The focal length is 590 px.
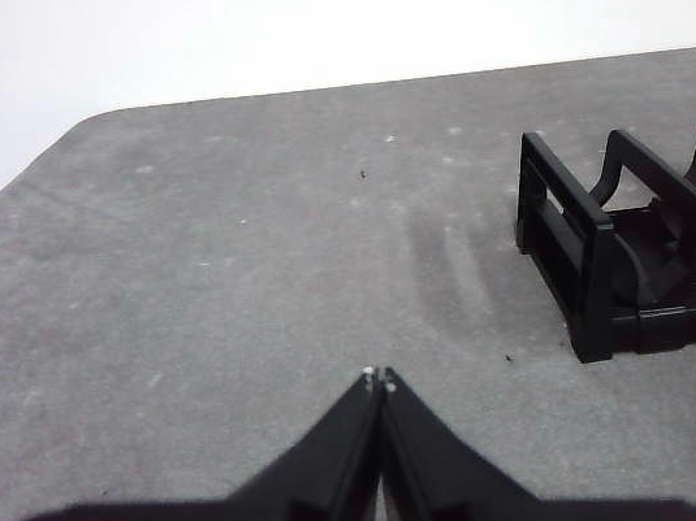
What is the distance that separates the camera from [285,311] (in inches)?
14.03

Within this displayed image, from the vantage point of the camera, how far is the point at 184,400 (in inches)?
11.87

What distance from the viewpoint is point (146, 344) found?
344mm

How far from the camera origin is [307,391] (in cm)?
29.7

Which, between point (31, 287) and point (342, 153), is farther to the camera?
point (342, 153)

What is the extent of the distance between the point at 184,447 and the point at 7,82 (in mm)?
648

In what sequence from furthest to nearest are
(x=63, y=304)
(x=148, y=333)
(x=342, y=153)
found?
1. (x=342, y=153)
2. (x=63, y=304)
3. (x=148, y=333)

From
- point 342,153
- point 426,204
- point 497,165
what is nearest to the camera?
point 426,204

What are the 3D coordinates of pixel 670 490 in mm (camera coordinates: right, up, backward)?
(127, -91, -226)

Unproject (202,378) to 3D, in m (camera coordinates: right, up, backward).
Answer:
(-0.076, -0.062, -0.314)

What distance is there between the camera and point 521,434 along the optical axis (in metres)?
0.26

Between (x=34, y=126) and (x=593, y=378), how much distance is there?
0.74 m

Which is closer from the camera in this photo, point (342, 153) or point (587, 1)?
point (342, 153)

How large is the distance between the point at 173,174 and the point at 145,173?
0.03 m

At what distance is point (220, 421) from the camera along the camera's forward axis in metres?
0.29

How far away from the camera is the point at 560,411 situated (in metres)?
0.27

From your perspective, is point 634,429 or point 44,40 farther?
point 44,40

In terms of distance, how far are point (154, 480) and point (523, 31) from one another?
66.8 cm

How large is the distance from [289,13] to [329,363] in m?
0.53

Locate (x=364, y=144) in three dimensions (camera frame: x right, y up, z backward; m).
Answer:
(0.016, 0.112, -0.572)

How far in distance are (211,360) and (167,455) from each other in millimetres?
63

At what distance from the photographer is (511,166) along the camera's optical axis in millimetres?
495

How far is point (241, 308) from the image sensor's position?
0.36 m
